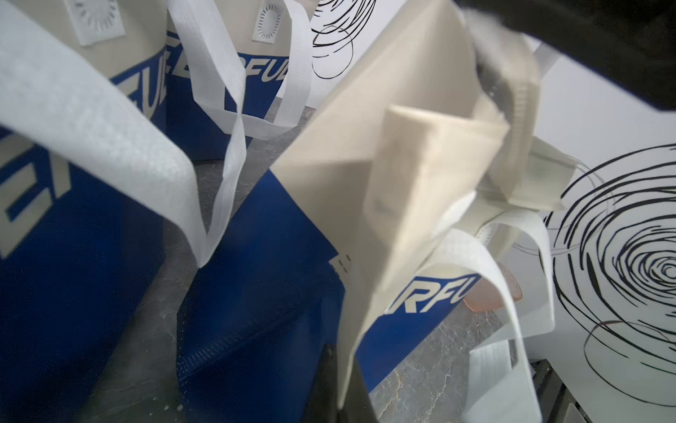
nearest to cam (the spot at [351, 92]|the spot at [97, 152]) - The spot at [97, 152]
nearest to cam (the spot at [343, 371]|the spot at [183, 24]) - The spot at [343, 371]
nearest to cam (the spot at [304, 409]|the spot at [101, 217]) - The spot at [304, 409]
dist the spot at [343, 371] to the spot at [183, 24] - 18.6cm
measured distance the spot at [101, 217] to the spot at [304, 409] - 12.9cm
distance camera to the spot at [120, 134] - 6.3cm
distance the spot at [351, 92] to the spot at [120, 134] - 6.7cm
